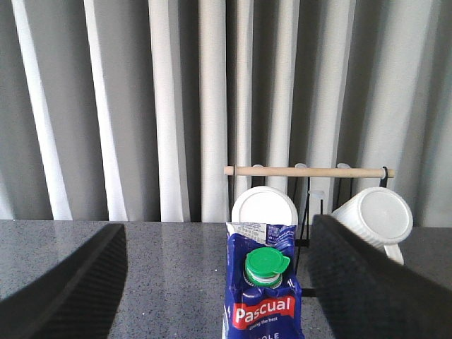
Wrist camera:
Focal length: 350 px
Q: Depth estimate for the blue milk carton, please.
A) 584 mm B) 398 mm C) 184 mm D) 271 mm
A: D)
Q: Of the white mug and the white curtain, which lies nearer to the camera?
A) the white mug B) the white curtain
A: A)
